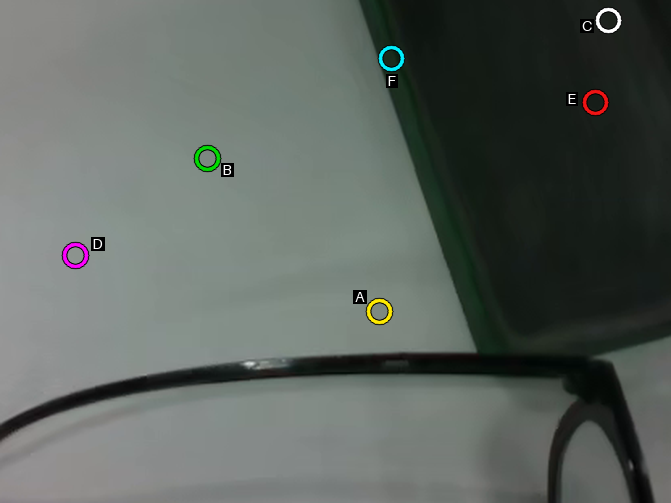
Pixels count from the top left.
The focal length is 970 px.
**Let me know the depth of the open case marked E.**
Depth: 260 mm.

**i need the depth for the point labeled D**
It's roughly 235 mm from the lens.

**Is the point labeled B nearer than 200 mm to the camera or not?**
no

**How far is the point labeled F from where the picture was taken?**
The depth is 258 mm.

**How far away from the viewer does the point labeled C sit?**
That's 260 mm.

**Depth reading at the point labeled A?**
That's 241 mm.

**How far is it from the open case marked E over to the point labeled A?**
83 mm

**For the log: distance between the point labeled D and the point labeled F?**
Around 95 mm, point to point.

